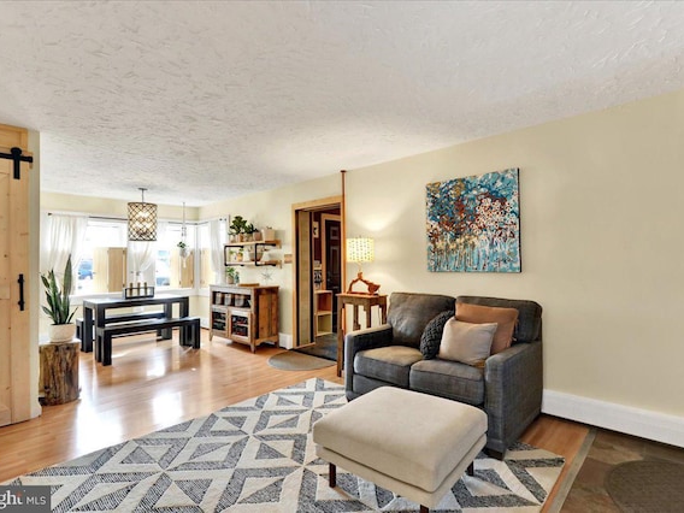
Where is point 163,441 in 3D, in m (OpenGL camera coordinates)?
(-1.24, -1.29, -2.63)

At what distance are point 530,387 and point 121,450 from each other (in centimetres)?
288

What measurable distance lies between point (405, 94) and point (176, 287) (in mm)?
6177

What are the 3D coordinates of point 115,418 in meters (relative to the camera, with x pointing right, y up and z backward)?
(-1.83, -1.31, -3.07)

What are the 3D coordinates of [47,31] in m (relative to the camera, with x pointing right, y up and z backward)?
(-1.40, 1.07, -1.82)

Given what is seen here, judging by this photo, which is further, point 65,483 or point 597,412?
point 597,412

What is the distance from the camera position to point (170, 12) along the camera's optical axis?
1.67m

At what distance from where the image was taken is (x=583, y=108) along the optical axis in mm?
2730

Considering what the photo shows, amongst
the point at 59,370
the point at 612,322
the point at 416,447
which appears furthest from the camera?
the point at 59,370

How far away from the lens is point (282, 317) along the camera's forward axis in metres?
5.58

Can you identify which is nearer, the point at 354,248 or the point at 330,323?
the point at 354,248

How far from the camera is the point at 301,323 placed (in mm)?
5418

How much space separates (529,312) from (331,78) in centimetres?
227

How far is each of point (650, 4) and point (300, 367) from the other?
4.15 meters

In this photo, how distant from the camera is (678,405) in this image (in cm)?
243

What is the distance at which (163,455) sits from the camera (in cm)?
244

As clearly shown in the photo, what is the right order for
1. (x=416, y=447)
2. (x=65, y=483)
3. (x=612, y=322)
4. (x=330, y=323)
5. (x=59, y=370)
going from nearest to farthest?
(x=416, y=447)
(x=65, y=483)
(x=612, y=322)
(x=59, y=370)
(x=330, y=323)

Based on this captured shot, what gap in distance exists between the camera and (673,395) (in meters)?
2.45

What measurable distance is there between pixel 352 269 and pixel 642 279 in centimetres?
283

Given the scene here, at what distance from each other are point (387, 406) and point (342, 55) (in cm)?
195

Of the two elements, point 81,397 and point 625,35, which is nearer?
point 625,35

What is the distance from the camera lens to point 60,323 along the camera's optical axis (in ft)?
11.9

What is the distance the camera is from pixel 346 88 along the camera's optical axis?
7.93ft
